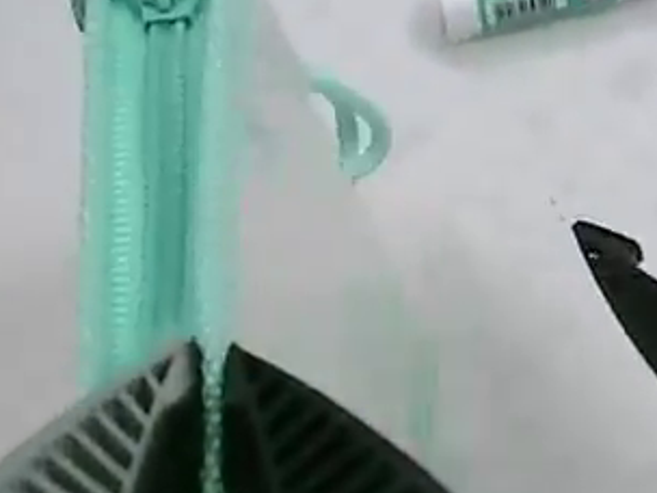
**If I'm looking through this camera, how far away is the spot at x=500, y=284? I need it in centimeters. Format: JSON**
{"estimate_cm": 37.6}

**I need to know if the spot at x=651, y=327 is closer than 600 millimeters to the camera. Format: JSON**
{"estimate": true}

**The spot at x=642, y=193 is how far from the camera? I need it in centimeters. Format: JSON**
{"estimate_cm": 37.2}

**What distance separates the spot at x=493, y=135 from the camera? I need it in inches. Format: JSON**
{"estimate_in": 15.4}

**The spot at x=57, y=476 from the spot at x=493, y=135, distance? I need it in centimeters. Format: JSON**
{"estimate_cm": 31.2}

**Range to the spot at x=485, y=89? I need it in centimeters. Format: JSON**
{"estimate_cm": 39.8}

